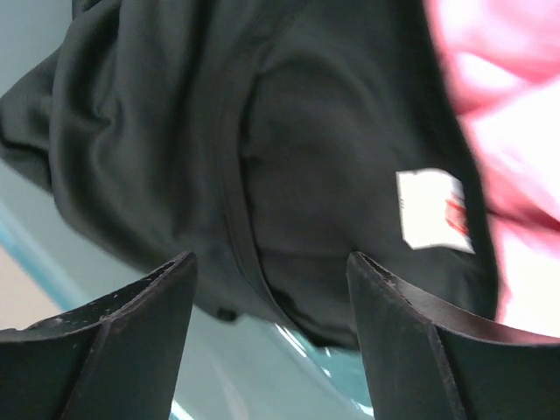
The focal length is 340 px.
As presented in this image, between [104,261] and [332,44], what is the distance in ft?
0.64

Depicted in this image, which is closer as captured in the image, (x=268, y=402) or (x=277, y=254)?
(x=277, y=254)

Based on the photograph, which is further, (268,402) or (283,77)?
(268,402)

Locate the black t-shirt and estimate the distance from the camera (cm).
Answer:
(157, 131), 17.6 cm

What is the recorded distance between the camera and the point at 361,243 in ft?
0.56

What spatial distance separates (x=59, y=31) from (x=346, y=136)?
0.585ft

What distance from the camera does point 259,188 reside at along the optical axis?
0.588 ft

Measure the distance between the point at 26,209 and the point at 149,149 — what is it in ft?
0.38

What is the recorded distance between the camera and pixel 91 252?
0.753 feet

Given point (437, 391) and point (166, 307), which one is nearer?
point (437, 391)

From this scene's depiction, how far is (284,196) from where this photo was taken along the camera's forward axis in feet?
0.58

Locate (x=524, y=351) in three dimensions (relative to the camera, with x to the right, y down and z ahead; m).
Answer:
(0.034, 0.019, 0.047)

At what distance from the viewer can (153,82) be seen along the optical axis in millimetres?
171

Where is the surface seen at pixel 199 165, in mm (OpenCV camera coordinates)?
(-42, -25, 182)

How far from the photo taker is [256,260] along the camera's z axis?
18.0cm

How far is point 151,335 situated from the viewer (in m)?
0.10

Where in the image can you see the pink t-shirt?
[516, 114]

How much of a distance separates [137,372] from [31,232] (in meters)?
0.19

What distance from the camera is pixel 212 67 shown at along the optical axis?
6.66 inches
